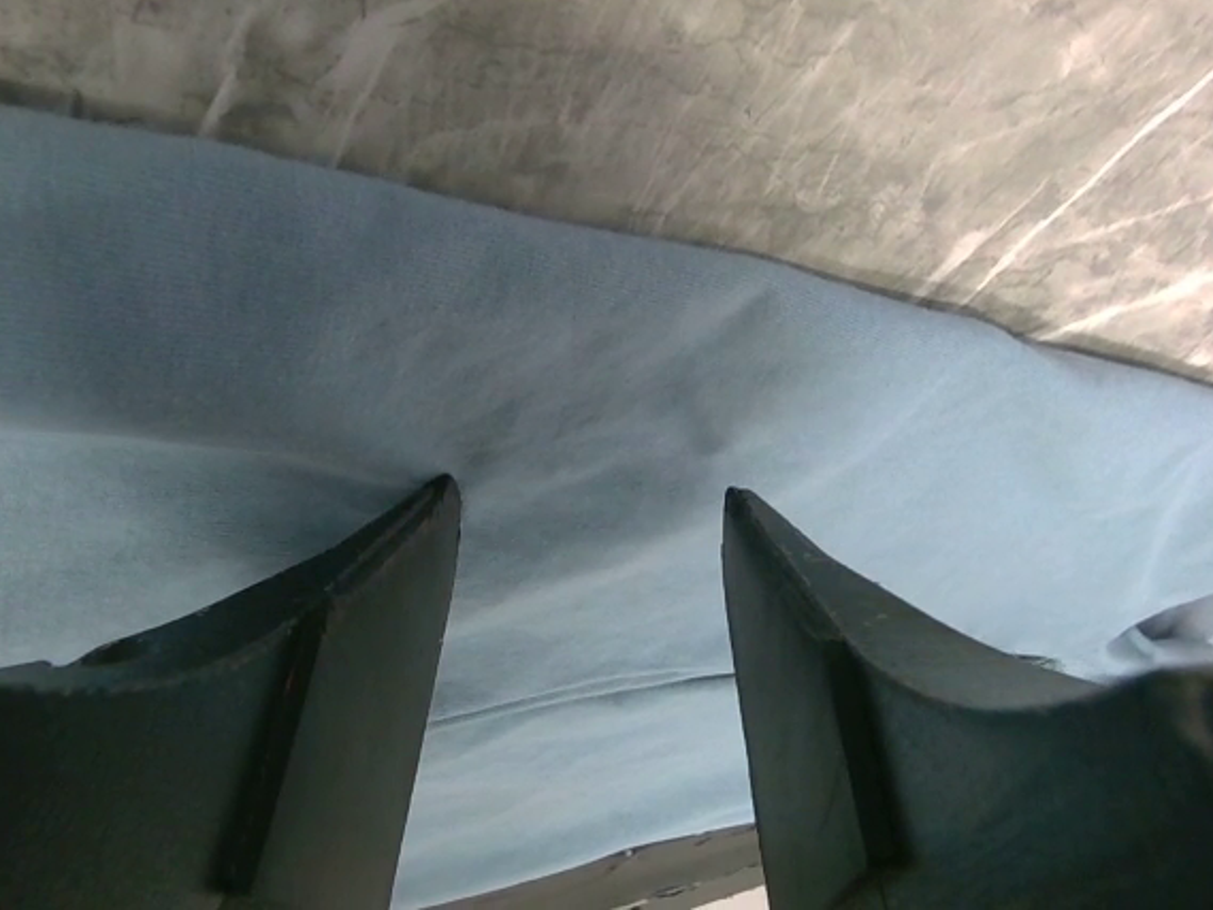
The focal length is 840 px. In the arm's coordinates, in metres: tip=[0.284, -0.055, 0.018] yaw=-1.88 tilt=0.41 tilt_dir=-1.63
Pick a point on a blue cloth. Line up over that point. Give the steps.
Blue cloth: at (212, 350)
Where the gripper would land: (567, 463)
Error right in the image ≈ -0.048 m
Error up in the image ≈ 0.046 m
Image right, in the arm's axes = (cos(yaw), sin(yaw)) = (cos(-1.88), sin(-1.88)) = (-0.304, -0.953)
Image up, in the arm's axes = (-sin(yaw), cos(yaw)) = (0.953, -0.304)
Move = error right * image right + error up * image up = -0.048 * (-0.304, -0.953) + 0.046 * (0.953, -0.304) = (0.058, 0.032) m
Goal = tip + move = (0.284, -0.055) + (0.058, 0.032) = (0.342, -0.023) m
Length of the move = sqrt(0.058^2 + 0.032^2) = 0.066 m
Lined up already (within 0.02 m)? 0.066 >= 0.02, so no
